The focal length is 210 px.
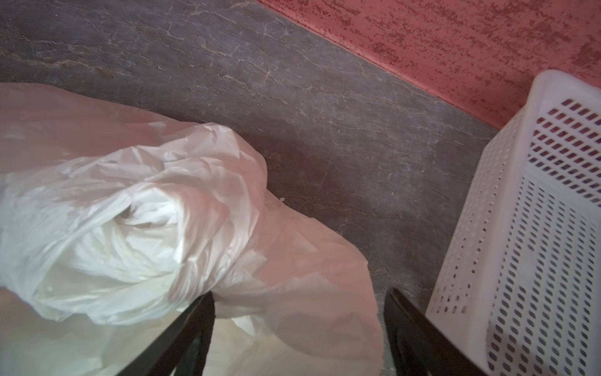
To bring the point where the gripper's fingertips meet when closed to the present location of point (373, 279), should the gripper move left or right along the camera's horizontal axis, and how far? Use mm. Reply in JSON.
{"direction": "right", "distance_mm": 88}

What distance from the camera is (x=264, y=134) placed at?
29.4cm

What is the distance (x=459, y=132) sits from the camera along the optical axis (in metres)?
0.341

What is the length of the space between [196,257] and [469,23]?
1.374 ft

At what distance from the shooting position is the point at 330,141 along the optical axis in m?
0.304

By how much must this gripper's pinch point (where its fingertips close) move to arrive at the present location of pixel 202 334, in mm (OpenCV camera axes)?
(-39, 6, -10)

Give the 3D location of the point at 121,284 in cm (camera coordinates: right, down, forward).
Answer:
(-7.5, 4.0, 9.0)

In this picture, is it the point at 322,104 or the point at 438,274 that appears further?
the point at 322,104

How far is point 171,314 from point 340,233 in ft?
0.614

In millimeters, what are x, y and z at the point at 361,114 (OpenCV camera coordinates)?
(101, -101, 329)

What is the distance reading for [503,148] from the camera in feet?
0.833

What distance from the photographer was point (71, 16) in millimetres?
318

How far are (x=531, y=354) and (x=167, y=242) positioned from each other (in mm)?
378

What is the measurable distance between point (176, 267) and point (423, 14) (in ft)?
1.366

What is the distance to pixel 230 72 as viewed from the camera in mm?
323

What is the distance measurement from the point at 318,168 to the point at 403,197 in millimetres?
122

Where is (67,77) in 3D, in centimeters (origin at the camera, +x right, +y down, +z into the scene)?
(-30.8, -13.4, 28.2)

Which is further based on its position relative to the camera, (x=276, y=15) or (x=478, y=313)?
(x=276, y=15)

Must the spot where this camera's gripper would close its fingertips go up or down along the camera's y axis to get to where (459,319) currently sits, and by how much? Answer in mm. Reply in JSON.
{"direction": "down", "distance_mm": 48}

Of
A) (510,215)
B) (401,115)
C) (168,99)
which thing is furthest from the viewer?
(401,115)

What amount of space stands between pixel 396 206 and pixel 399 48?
0.257 meters

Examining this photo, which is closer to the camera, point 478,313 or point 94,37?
point 478,313

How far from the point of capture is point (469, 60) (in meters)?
0.322

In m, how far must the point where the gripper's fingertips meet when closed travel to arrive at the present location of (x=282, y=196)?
0.175

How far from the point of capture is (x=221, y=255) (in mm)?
92

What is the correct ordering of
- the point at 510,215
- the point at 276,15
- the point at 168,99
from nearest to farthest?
1. the point at 510,215
2. the point at 168,99
3. the point at 276,15

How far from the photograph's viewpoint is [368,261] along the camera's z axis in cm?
25.1
